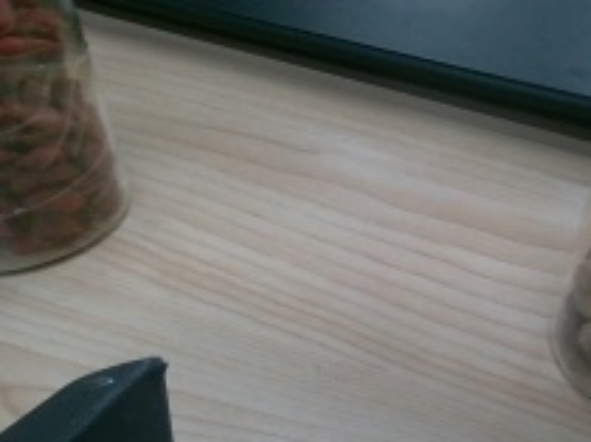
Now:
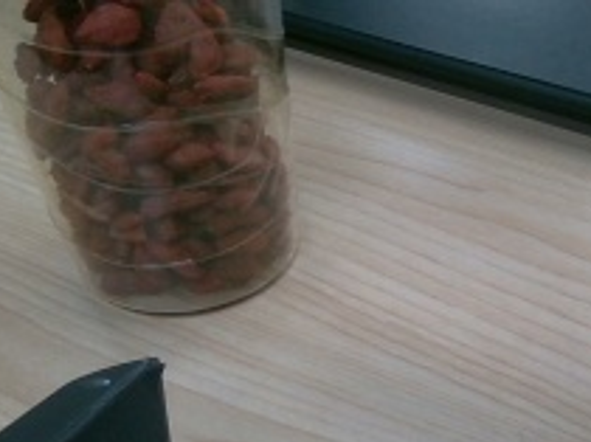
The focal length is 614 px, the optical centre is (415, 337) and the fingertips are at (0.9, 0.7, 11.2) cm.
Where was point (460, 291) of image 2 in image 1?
[281, 243]
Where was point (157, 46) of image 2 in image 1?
out of view
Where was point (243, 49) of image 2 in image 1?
[41, 13]
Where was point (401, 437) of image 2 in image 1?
[201, 373]
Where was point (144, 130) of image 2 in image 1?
out of view
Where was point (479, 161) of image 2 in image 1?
[320, 127]
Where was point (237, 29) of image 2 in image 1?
out of view
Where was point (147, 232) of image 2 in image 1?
out of view
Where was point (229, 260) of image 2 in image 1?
[44, 219]
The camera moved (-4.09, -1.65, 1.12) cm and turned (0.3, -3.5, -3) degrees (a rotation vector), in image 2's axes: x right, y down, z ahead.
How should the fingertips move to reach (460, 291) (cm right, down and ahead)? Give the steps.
Match in image 1: (281, 243)
Lens distortion: small
Corrected for the turn = (281, 243) rotated by (-0.3, 3.5, 3) degrees = (325, 241)
Parallax in x = 325 − 460 = -135 px
Pixels from centre = 325 − 415 = -90 px
Depth = (focal length × move right − pixels from centre × move ahead) / parallax = (614 × (-4.09) − (-90) × 1.12) / (-135) = (-2511.26 − (-100.8)) / (-135) = -2410.46 / (-135) = 17.9 cm
Right of the camera = (x − centre x) × depth / focal length = (460 − 415) × 17.9 / 614 = 1.3 cm
Down from the camera = (y − centre y) × depth / focal length = (291 − 337) × 17.9 / 614 = -1.3 cm
From the fingertips = (right, down, depth) − fingertips = (1.3, -1.3, 17.9) − (0.9, 0.7, 11.2) = (0.4, -2.0, 6.7) cm
Between the fingers? no
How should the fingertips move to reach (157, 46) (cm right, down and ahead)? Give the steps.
Match in image 1: out of view, so can't triangulate
Depth by eye ≈ 12.3 cm
Right of the camera = (x − centre x) × depth / focal length = (157 − 415) × 12.3 / 614 = -5.2 cm
Down from the camera = (y − centre y) × depth / focal length = (46 − 337) × 12.3 / 614 = -5.8 cm
From the fingertips = (right, down, depth) − fingertips = (-5.2, -5.8, 12.3) − (0.9, 0.7, 11.2) = (-6.1, -6.5, 1.1) cm
Between the fingers? no
